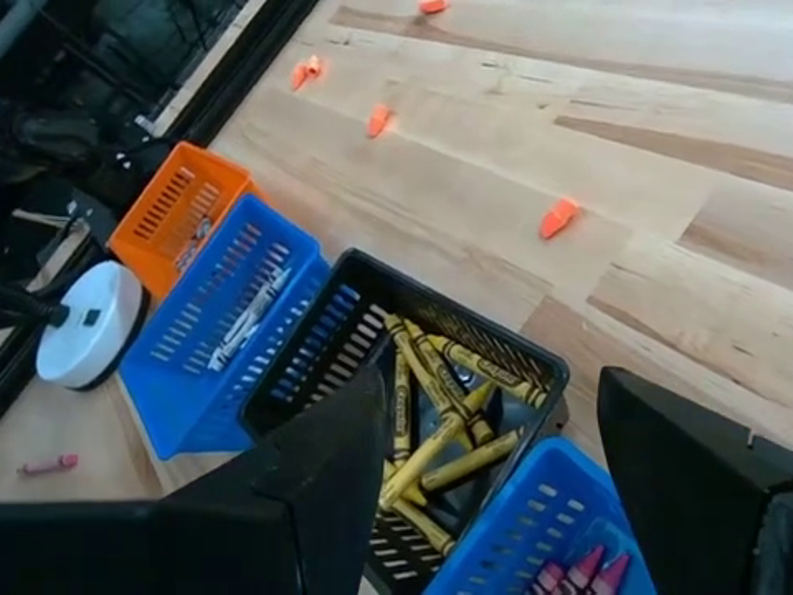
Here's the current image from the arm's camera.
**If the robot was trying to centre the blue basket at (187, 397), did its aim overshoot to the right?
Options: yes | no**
yes

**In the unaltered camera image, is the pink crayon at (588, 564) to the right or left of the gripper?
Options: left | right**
right

